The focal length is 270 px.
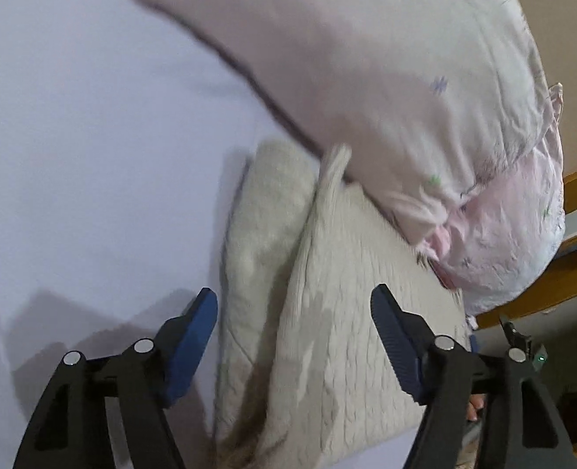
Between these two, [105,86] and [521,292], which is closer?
[105,86]

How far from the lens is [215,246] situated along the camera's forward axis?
0.433 ft

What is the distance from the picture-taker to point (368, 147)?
0.229m

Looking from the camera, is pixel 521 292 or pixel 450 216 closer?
pixel 450 216

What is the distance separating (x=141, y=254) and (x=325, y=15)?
0.184 meters

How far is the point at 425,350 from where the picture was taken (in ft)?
0.237

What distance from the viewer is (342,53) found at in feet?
0.524

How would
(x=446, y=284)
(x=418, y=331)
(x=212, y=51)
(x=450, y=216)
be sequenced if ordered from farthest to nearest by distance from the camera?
1. (x=446, y=284)
2. (x=450, y=216)
3. (x=212, y=51)
4. (x=418, y=331)

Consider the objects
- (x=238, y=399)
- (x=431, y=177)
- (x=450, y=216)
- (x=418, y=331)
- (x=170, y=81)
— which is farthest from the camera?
(x=450, y=216)

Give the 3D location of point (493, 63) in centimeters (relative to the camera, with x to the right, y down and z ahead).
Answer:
(19.6, -16.1, 16.3)

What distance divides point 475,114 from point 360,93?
0.133 meters

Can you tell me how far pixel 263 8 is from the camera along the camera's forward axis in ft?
0.447

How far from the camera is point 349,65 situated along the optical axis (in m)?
0.167

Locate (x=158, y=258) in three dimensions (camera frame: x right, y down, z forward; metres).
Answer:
(-0.056, 0.011, 0.107)

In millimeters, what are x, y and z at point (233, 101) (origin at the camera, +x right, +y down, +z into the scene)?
(-41, -97, 179)

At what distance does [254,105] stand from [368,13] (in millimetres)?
116

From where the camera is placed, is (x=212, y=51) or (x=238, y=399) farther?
(x=212, y=51)

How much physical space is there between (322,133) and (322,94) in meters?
0.040

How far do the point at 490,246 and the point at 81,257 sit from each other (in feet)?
1.692

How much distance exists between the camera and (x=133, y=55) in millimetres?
123

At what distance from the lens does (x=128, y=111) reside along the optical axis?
0.376 feet

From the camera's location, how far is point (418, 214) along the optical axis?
300 millimetres

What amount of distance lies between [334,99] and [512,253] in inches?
17.51
